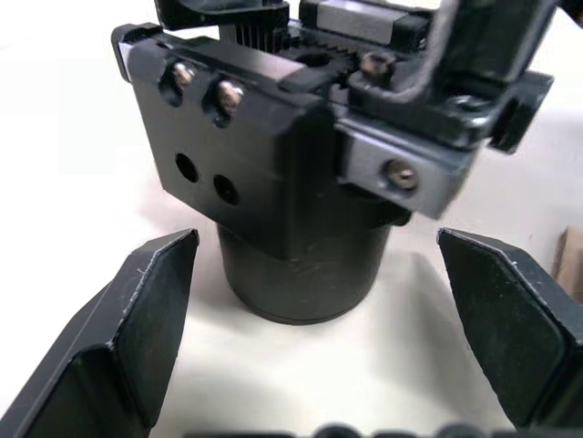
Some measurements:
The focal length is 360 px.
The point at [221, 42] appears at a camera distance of 6.8 cm.
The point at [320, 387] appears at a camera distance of 8.5 cm.
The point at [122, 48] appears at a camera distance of 7.3 cm.
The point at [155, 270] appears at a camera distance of 7.0 cm.
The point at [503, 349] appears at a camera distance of 7.0 cm.
